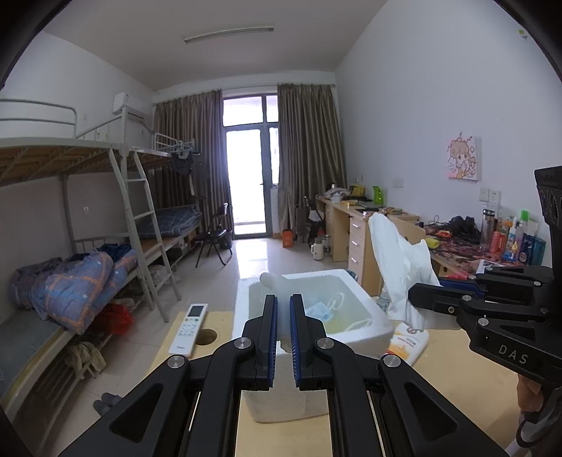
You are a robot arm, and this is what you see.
Next: the open foam box or point (317, 222), which is closer to the camera?
Answer: the open foam box
